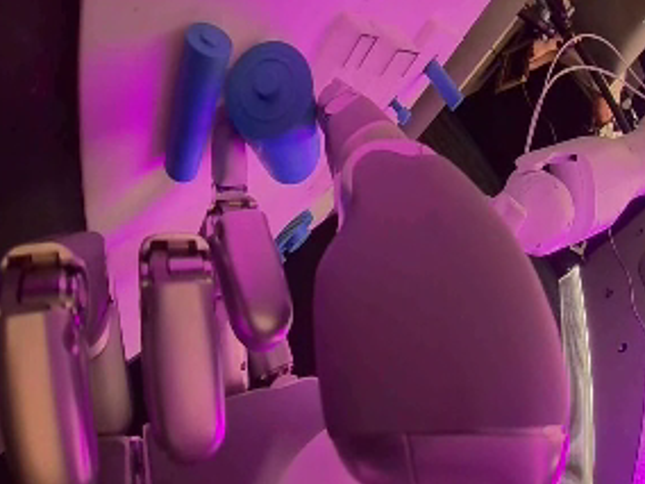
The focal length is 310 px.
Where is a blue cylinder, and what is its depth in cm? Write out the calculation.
Pixel: (198, 101)
Opposite edges: (180, 182), (211, 26)
Apparent size = sqrt((211 - 180)^2 + (182 - 26)^2) = 159 px
True size: about 5.0 cm
Distance = focal length * true size / apparent size = 310 * 5.0 / 159 = 9.7 cm
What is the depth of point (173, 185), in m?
0.135
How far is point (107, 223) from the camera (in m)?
0.117
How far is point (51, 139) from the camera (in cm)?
7.7
